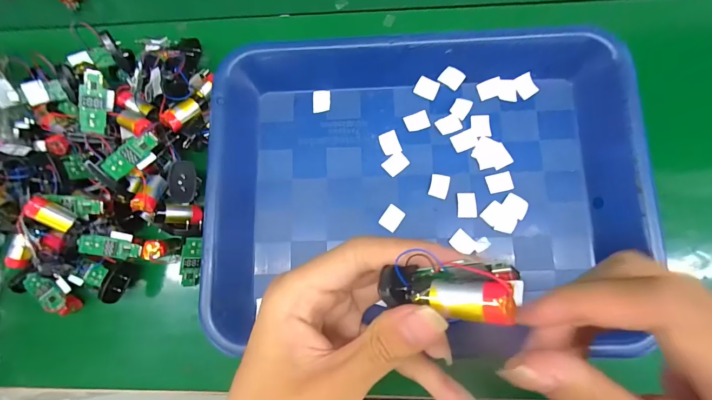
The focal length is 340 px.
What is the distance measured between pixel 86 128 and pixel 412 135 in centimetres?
24.9

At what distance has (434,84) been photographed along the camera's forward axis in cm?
29.9

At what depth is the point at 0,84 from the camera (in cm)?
28.2

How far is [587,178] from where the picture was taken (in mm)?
278

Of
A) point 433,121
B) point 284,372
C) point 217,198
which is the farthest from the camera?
point 433,121

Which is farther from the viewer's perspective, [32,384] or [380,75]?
[32,384]

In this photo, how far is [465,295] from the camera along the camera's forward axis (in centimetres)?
12.7

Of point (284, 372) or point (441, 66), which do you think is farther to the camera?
point (441, 66)

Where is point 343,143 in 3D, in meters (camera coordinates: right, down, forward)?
(-0.011, -0.050, 0.300)

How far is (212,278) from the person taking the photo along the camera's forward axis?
0.259 meters

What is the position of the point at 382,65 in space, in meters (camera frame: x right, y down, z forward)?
(0.023, -0.116, 0.290)

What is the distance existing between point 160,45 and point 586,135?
379mm

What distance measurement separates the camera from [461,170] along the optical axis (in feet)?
0.948

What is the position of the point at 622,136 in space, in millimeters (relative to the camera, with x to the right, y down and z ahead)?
(206, -49, 261)

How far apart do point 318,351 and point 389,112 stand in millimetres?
216

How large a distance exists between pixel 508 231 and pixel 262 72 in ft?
0.816

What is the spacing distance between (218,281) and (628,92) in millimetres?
349

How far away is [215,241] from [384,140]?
0.535 ft

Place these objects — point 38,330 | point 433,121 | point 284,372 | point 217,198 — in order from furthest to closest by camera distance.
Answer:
1. point 38,330
2. point 433,121
3. point 217,198
4. point 284,372

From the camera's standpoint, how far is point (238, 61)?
0.283 m

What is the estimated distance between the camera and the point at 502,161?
286mm

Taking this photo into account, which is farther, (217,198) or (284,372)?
(217,198)

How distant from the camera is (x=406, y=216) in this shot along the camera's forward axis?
28.4 cm
